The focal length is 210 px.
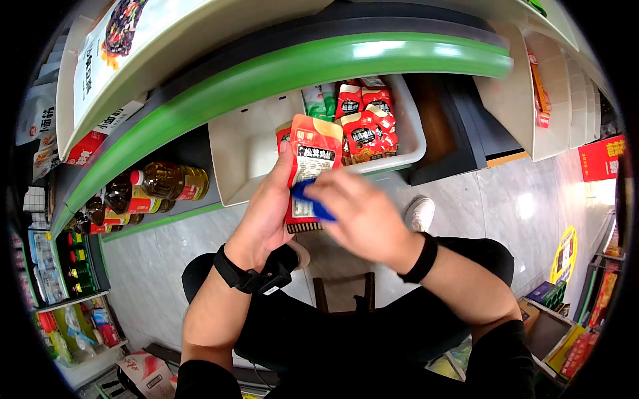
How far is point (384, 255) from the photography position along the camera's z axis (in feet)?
0.697

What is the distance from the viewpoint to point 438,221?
0.672m

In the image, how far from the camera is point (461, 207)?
0.662 metres

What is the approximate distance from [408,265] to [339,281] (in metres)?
0.552

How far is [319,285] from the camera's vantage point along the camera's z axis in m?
0.666

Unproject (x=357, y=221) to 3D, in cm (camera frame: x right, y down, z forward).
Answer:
(3.9, 2.2, 20.2)

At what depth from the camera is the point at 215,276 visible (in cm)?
22.0

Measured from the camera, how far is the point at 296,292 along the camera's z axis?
2.296 ft

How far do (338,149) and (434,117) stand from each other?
34.5cm

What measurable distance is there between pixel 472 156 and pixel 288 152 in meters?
0.332

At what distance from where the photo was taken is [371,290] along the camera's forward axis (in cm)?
60.0

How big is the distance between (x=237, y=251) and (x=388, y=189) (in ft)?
1.934

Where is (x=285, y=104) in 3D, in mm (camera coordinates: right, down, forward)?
(-83, -240, 471)

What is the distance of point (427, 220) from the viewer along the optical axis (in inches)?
24.99

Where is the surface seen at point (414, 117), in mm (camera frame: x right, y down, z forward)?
(222, -192, 413)

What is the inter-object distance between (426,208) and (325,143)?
531mm

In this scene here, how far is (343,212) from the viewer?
0.205 metres
